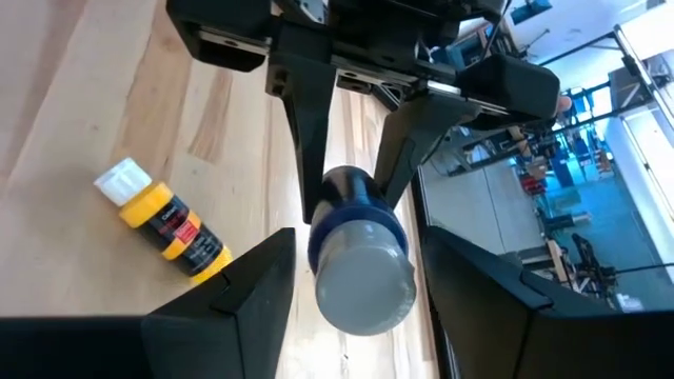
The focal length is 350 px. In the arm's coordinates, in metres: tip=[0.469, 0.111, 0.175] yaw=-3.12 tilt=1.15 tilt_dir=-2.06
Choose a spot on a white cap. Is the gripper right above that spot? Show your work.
White cap: at (124, 180)
Where the gripper would land: (369, 245)
Gap right in the image ≈ -0.038 m
Gap up in the image ≈ 0.076 m
Image right, in the arm's axes = (cos(yaw), sin(yaw)) = (cos(-3.12), sin(-3.12)) = (-1.000, -0.022)
Image up, in the arm's axes = (-sin(yaw), cos(yaw)) = (0.022, -1.000)
Move = gap right × image right + gap up × image up = -0.038 × (-1.000, -0.022) + 0.076 × (0.022, -1.000) = (0.040, -0.075) m
Target = tip + move = (0.469, 0.111) + (0.040, -0.075) = (0.509, 0.036) m
Distance to move = √(0.040² + (-0.075)²) = 0.085 m
Lined up (within 0.02 m)? 0.085 ≥ 0.02, so no
